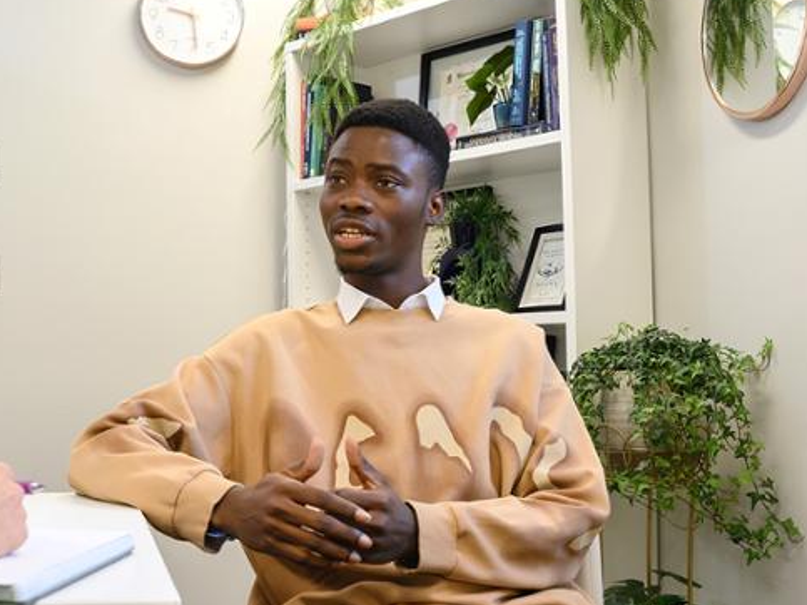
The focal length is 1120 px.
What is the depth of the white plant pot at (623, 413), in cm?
241.8
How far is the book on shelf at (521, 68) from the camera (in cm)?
282.6
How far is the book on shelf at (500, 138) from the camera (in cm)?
286.7
